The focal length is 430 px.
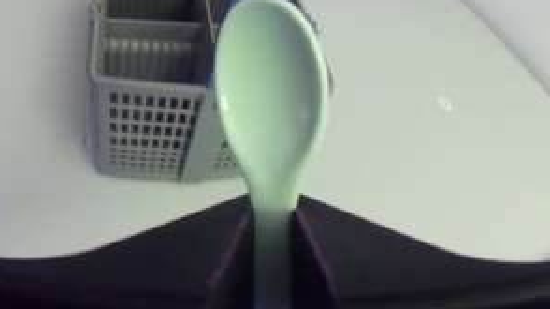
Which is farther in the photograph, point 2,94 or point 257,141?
point 2,94

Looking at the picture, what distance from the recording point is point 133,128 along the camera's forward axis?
260mm

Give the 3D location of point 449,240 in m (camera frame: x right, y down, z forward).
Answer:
(0.165, 0.087, 0.379)

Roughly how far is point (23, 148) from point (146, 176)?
10.4 cm

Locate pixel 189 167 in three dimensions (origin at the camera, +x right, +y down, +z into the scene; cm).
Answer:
(-6.0, 1.0, 30.0)

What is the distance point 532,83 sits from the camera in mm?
598

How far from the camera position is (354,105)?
0.436m

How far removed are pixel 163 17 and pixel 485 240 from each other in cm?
36.8

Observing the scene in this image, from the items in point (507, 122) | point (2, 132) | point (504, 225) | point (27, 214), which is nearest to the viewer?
point (27, 214)

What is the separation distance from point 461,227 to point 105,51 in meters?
0.353

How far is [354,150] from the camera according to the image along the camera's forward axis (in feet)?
1.323

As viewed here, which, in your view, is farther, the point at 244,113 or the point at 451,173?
the point at 451,173

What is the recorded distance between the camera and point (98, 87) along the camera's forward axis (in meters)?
0.218

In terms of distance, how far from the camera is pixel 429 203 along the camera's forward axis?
1.302ft

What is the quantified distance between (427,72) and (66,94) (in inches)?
16.49

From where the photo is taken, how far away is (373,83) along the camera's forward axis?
1.531 feet

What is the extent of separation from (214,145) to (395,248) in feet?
0.740

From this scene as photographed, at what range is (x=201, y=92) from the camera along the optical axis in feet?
0.771

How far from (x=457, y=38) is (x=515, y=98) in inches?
5.05

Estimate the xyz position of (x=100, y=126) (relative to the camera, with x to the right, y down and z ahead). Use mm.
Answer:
(-109, -15, 250)

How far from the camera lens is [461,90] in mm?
514

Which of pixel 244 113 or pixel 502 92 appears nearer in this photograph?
pixel 244 113

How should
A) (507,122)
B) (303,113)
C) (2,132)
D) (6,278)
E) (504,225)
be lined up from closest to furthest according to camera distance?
(6,278) < (303,113) < (2,132) < (504,225) < (507,122)
